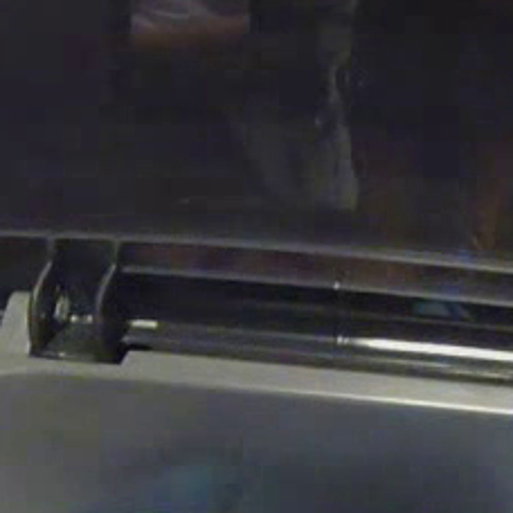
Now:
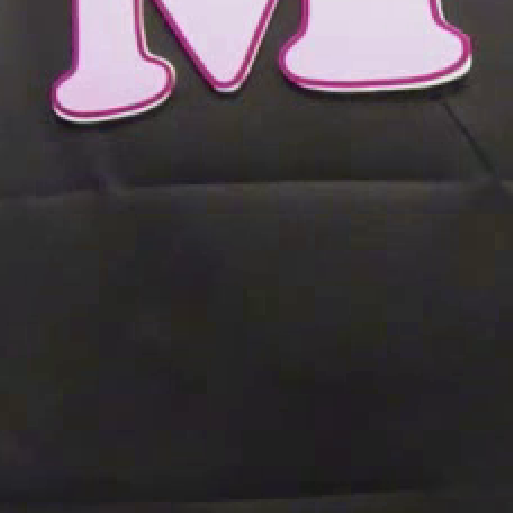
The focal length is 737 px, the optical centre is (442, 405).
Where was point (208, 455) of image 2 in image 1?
hidden
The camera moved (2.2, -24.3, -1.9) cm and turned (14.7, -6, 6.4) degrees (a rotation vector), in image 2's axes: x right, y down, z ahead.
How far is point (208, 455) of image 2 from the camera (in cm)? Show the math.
In image 1: hidden, so can't triangulate
Estimated depth ≈ 62.7 cm
